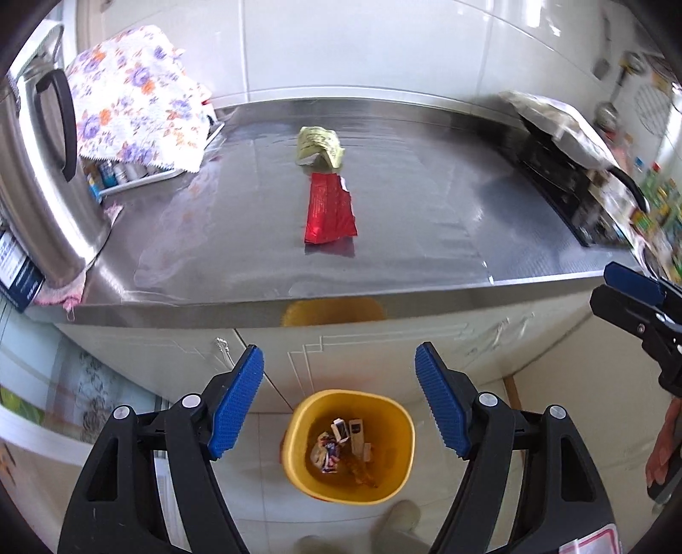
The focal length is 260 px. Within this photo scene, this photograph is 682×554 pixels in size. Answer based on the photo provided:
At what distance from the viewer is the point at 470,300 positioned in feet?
0.833

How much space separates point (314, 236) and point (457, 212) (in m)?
0.195

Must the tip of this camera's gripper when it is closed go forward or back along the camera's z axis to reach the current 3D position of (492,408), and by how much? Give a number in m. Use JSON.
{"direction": "back", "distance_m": 0.066}

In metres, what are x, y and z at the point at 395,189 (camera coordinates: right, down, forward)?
(0.077, -0.121, 0.334)

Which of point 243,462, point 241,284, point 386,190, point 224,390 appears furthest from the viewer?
point 243,462

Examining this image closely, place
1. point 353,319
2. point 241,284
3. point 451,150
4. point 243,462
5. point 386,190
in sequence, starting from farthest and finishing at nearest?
1. point 243,462
2. point 451,150
3. point 386,190
4. point 353,319
5. point 241,284

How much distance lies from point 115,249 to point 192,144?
0.235m

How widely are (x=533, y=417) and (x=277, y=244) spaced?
250 millimetres

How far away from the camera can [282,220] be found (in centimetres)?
28.5

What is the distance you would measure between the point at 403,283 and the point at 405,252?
41 millimetres

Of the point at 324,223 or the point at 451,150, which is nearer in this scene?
the point at 324,223

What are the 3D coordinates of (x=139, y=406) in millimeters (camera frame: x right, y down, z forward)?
(-659, 422, 601)

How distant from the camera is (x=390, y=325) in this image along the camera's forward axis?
311 millimetres

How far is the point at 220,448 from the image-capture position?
0.060 metres

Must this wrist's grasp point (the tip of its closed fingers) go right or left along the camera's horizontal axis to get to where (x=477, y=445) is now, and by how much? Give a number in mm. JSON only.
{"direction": "right", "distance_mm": 39}

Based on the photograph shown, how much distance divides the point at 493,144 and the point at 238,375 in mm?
742

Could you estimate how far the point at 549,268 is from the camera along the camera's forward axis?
0.258 m

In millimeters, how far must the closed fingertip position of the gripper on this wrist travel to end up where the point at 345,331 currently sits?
187

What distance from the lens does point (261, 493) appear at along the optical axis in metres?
0.636

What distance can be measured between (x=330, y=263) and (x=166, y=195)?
0.293 meters

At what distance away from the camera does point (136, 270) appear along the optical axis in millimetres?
233

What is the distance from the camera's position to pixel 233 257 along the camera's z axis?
9.78 inches

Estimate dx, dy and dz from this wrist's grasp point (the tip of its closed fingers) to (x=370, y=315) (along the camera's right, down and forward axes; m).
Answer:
(0.032, 0.001, 0.123)

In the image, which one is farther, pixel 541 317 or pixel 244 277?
pixel 541 317

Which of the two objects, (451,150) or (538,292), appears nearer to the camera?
(538,292)

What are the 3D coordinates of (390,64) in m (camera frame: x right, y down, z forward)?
(0.121, -0.500, 0.447)

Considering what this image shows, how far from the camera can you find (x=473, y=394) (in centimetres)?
7.4
